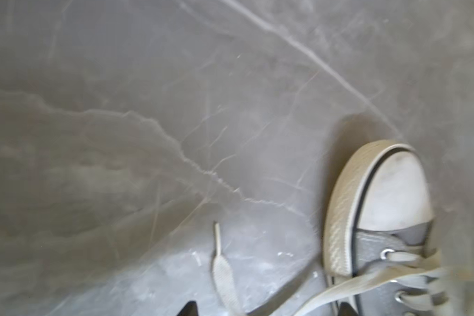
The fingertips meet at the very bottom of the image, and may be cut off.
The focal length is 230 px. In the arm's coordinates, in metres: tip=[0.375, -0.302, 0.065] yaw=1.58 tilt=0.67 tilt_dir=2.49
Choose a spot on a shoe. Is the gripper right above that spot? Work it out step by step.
Shoe: pixel (385, 273)
Where the gripper would land: (224, 271)
Offset right in the image ≈ 0.098 m
Offset up in the image ≈ -0.004 m
Image right, in the arm's axes = (cos(yaw), sin(yaw)) = (cos(1.58), sin(1.58)) = (-0.009, 1.000)
Image up, in the arm's axes = (-sin(yaw), cos(yaw)) = (-1.000, -0.009)
Move = offset right × image right + offset up × image up = 0.098 × (-0.009, 1.000) + (-0.004) × (-1.000, -0.009) = (0.003, 0.098) m
Target = tip + move = (0.375, -0.302) + (0.003, 0.098) = (0.378, -0.204) m
Distance to move = √(0.003² + 0.098²) = 0.098 m
Lined up (within 0.02 m)? 0.098 ≥ 0.02, so no
